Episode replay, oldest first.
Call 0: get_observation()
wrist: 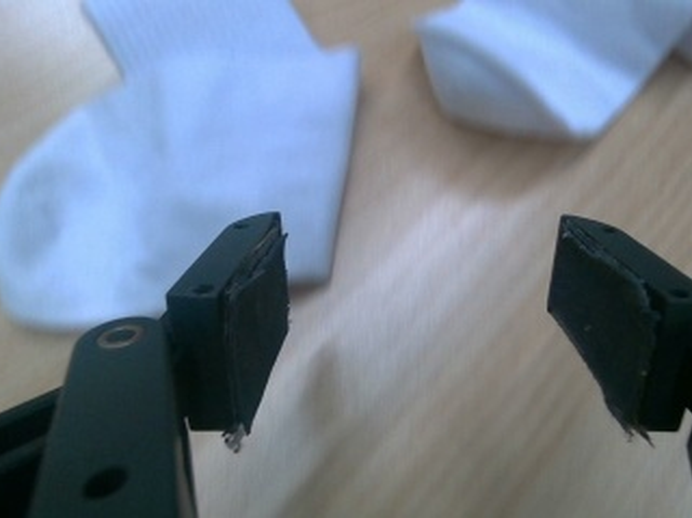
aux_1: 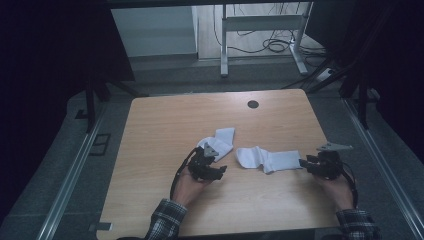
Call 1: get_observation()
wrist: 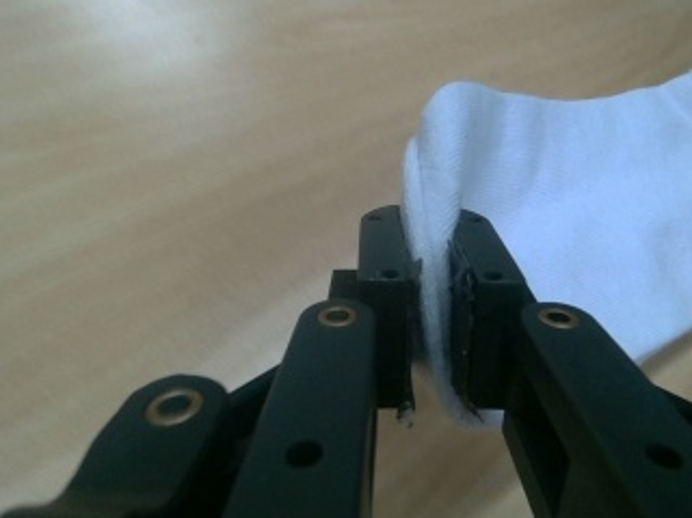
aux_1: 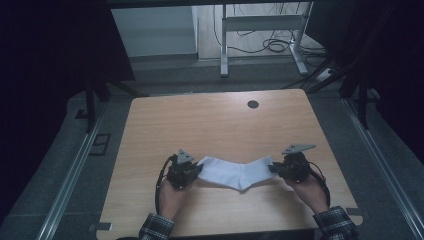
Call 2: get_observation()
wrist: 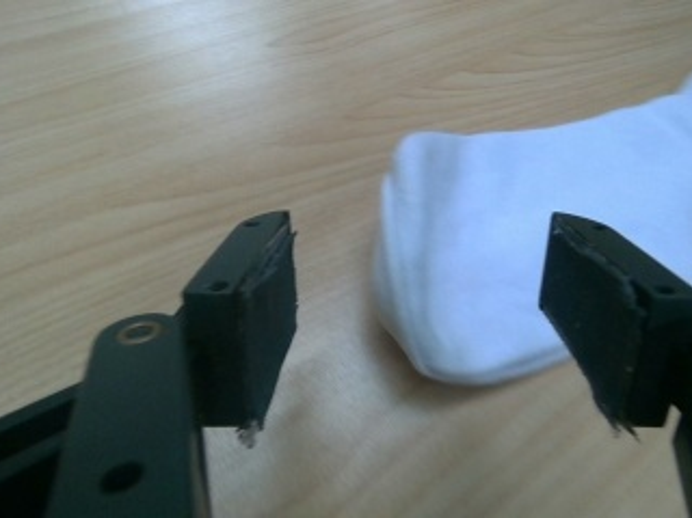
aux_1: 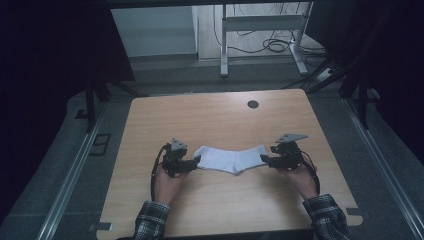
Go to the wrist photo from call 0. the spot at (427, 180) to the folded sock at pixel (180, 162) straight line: 81 mm
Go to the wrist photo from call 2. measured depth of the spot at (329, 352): 144 mm
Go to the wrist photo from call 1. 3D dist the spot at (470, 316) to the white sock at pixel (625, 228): 94 mm
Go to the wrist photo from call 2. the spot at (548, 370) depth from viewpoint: 142 mm
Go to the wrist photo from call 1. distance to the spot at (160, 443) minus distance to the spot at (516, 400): -21 mm
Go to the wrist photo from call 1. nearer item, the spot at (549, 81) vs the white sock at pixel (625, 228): the white sock at pixel (625, 228)
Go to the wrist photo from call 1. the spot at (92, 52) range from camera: 201 mm
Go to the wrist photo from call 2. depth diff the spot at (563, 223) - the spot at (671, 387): 24 mm
